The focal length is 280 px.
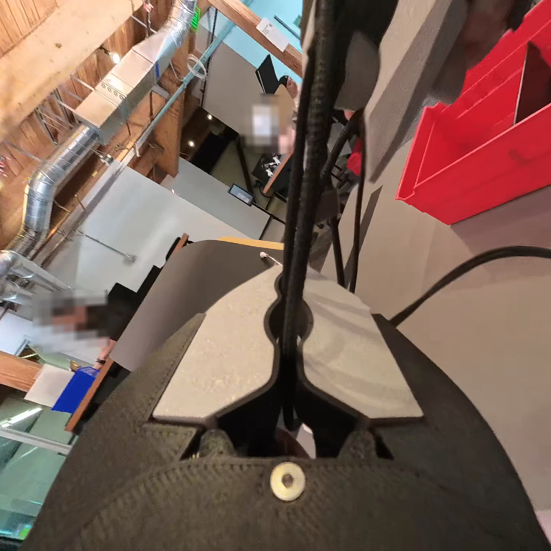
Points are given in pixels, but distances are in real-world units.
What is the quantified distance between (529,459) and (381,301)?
0.30m

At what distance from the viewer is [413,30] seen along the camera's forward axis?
0.341 feet

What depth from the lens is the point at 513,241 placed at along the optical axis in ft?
1.06

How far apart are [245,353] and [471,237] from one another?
1.395ft

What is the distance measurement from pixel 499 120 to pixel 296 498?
1.996ft

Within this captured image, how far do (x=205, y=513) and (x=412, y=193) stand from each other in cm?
47.6

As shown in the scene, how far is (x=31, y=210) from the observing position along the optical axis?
9.889 ft

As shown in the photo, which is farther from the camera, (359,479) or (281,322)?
(281,322)

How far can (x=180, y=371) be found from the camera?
2.92 inches

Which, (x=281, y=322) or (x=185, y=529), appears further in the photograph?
(x=281, y=322)

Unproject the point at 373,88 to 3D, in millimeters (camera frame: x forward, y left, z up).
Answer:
(159, -55, 104)

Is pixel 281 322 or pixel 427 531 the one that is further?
pixel 281 322

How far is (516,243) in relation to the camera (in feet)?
1.04

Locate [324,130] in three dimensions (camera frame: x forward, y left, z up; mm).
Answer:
(85, -15, 43)

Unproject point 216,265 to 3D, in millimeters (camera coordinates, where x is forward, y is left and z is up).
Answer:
(548, 113, 17)

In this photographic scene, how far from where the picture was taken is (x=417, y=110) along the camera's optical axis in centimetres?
11.7

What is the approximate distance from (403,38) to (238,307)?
0.388 feet

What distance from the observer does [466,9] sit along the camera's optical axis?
0.10 meters

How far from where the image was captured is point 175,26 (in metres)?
3.77

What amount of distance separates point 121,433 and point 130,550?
0.02 metres

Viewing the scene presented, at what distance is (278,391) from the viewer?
0.08 meters
